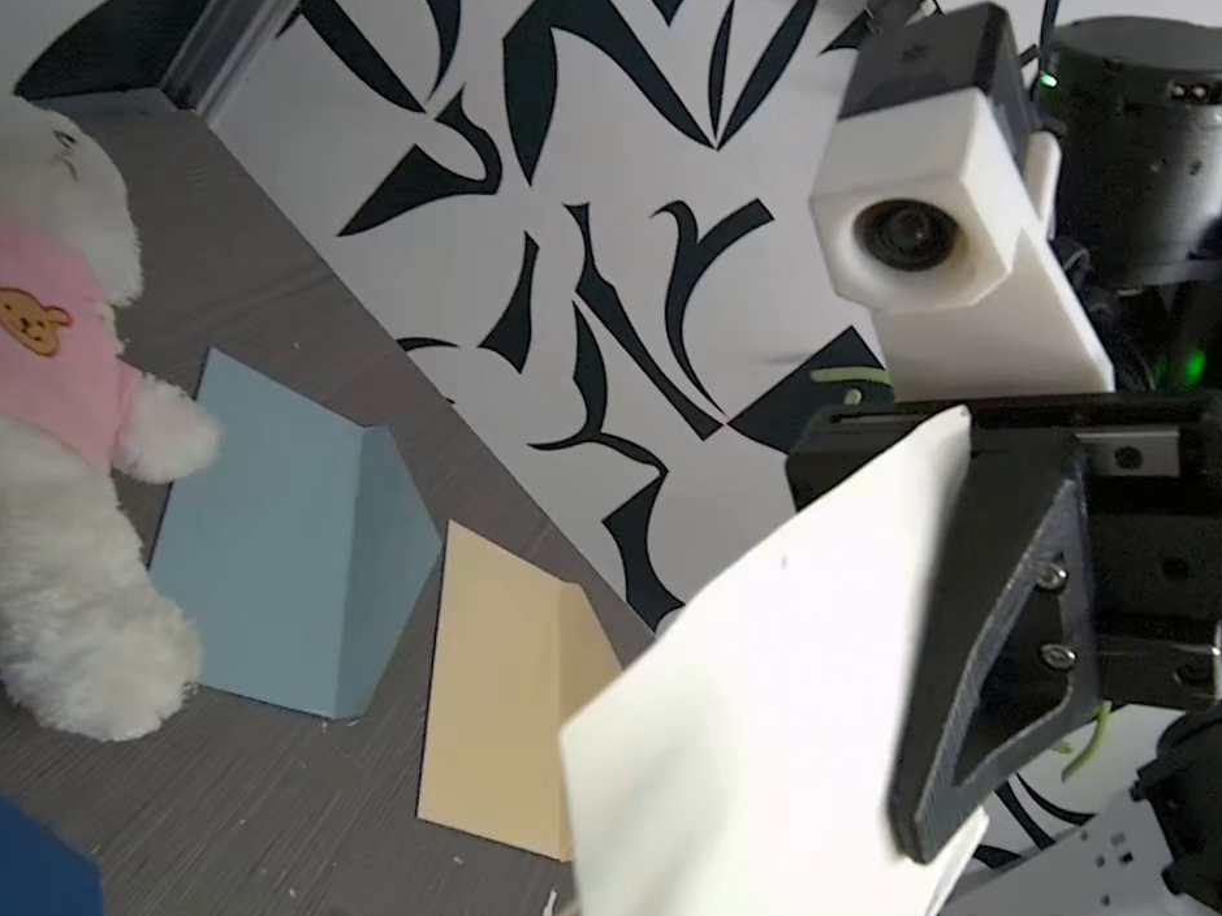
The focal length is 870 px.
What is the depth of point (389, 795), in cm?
50.3
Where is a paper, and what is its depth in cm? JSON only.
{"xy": [296, 552], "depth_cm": 53.6}
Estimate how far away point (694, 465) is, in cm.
78.0
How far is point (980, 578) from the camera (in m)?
0.175
